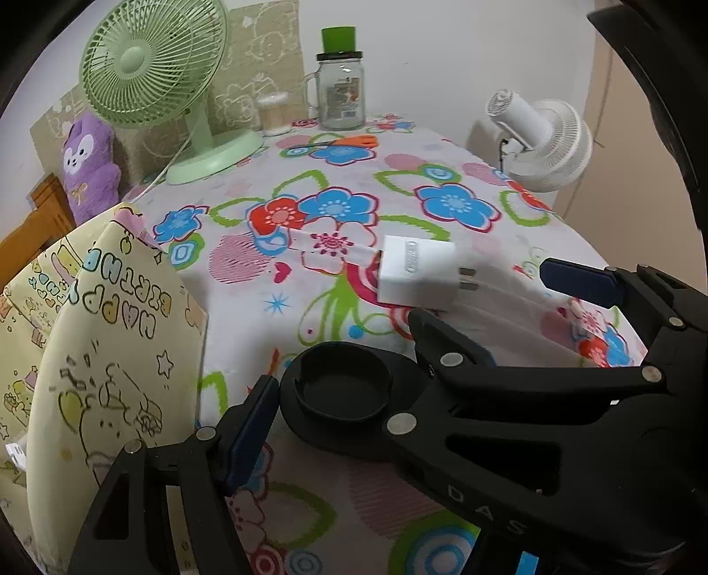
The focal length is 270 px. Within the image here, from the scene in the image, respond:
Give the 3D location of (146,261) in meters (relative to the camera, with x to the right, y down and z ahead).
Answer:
(-0.097, -0.022, 0.097)

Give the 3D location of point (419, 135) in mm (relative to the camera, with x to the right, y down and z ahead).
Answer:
(98, -272, 356)

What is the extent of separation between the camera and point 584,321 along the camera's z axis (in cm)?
15.0

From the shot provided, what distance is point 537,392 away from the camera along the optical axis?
0.183 ft

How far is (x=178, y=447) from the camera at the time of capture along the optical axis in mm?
67

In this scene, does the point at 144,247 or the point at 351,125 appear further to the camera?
the point at 351,125

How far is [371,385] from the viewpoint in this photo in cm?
11.5

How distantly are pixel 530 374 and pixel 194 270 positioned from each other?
22.6 cm

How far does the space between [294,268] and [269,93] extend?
1.308ft

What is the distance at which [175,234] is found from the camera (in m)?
0.23

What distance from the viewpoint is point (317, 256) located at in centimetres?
19.2

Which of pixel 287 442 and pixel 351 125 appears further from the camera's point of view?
pixel 351 125

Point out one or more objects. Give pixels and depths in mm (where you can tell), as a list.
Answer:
- black round cup-shaped holder [336, 389]: 114 mm
- white plug charger [416, 274]: 146 mm
- swab tub [275, 115]: 361 mm
- glass jar [341, 93]
- yellow birthday gift bag [111, 332]
- white fan [544, 137]: 435 mm

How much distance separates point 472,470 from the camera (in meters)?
0.05

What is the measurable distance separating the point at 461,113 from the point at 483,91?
4.05 inches

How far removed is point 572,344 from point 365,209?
0.644ft

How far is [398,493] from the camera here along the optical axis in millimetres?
103

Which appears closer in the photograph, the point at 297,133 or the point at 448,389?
the point at 448,389
